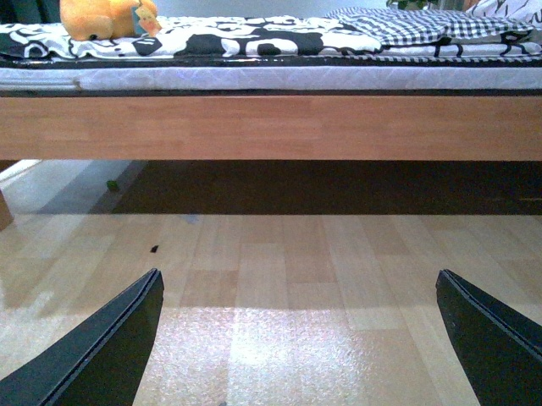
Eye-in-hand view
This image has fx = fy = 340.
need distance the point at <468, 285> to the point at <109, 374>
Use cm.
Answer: Around 9.2 cm, point to point.
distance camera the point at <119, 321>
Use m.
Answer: 0.077 m or so.
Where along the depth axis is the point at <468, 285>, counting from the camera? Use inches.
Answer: The depth is 3.5 in.
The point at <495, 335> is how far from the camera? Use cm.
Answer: Somewhere near 7.8 cm.
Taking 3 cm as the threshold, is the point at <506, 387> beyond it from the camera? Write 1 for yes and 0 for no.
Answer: 1
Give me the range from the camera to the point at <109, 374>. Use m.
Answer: Depth: 0.074 m.
